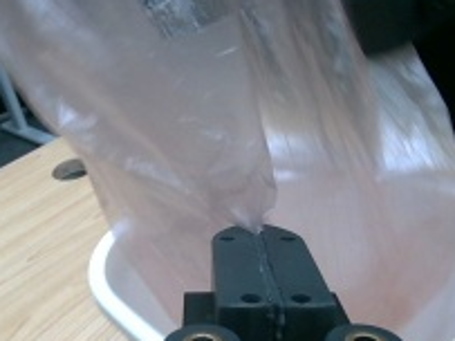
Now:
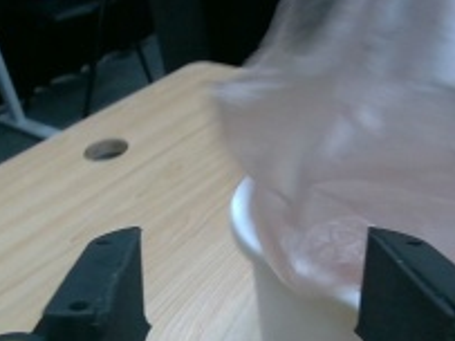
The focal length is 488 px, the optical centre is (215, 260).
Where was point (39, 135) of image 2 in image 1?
[39, 142]
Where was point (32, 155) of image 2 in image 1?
[4, 174]
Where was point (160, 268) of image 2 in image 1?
hidden
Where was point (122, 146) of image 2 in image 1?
[89, 166]
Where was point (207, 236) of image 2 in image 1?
hidden
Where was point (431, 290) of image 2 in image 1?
on the gripper
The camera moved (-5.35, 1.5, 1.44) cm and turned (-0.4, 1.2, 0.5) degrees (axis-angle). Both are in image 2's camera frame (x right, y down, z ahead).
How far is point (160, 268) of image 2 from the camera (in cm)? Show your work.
Same point in image 1: hidden, so can't triangulate
Depth ≈ 38.0 cm
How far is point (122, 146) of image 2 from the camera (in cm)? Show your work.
Same point in image 1: (89, 166)
Lens distortion: small
With the camera's turn undone = (89, 166) rotated by (0.4, -1.2, -0.5) degrees = (77, 163)
Disparity in x = 77 − 122 = -45 px
Pixels from centre = 77 − 215 = -138 px
Depth = (focal length × move right − pixels from centre × move ahead) ÷ disparity = (488 × (-5.35) − (-138) × 1.44) ÷ (-45) = (-2610.8 − (-198.72)) ÷ (-45) = -2412.08 ÷ (-45) = 53.6 cm
